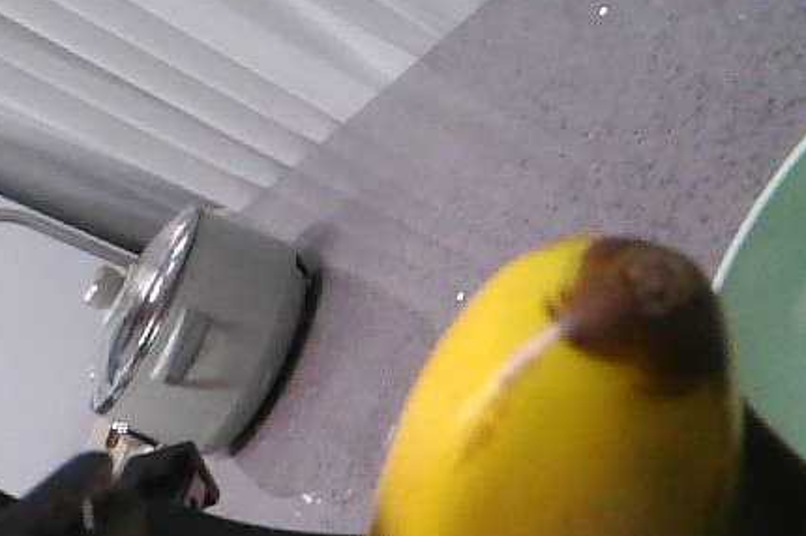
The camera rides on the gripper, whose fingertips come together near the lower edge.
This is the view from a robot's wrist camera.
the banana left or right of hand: Right.
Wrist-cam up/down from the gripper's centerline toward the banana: Up.
